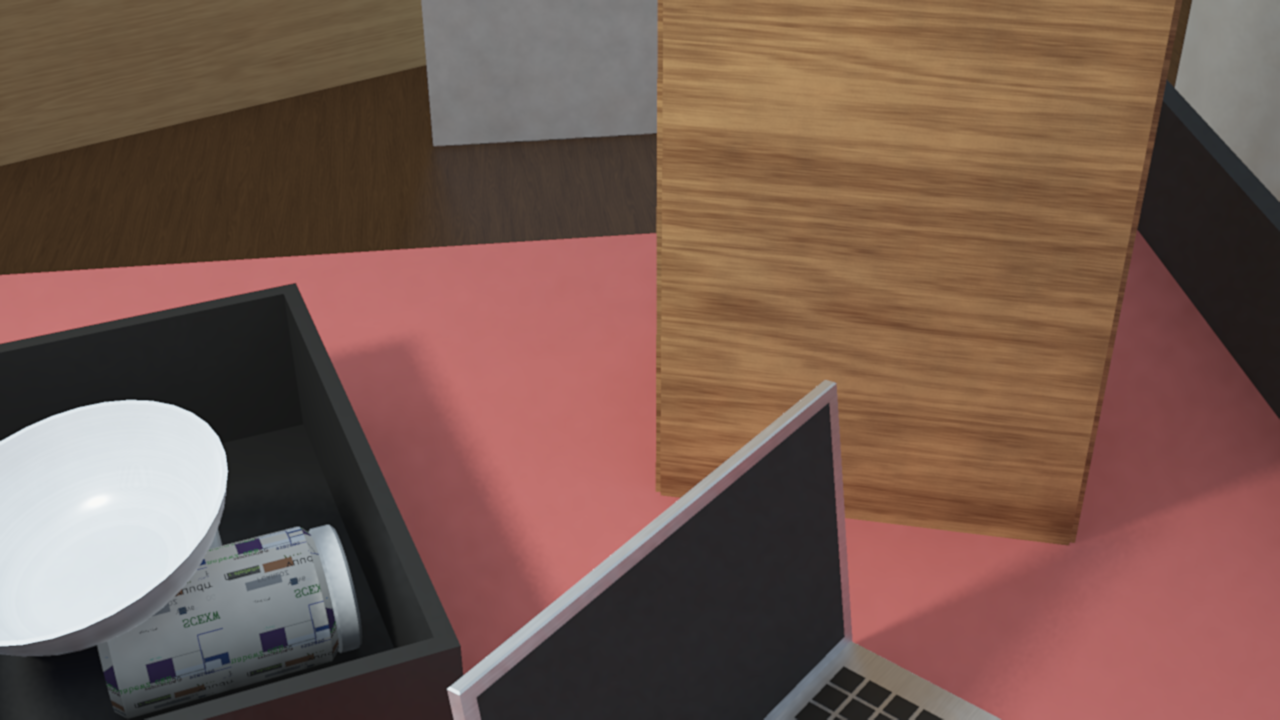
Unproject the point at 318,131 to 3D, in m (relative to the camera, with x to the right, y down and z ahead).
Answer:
(-0.683, -0.486, 3.445)

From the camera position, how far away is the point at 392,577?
970 mm

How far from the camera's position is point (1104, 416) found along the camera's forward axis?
1.239m

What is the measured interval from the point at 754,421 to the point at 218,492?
0.367 metres

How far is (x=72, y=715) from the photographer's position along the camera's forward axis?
38.81 inches

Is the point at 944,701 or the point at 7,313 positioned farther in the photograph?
the point at 7,313

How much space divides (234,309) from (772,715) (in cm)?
48.1

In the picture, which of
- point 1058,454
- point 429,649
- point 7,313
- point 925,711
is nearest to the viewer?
point 429,649

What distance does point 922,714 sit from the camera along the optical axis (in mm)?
972

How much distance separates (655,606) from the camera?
2.756 ft

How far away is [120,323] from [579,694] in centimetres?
50.3

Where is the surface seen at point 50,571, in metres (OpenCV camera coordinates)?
(-0.351, 0.126, 0.964)

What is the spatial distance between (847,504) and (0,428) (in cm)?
59.4

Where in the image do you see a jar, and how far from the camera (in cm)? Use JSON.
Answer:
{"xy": [239, 622], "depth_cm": 95.5}

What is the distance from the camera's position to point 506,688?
2.488 ft

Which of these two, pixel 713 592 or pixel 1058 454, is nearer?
pixel 713 592

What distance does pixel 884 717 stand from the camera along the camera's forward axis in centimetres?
97.0

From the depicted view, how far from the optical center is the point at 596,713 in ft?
2.694
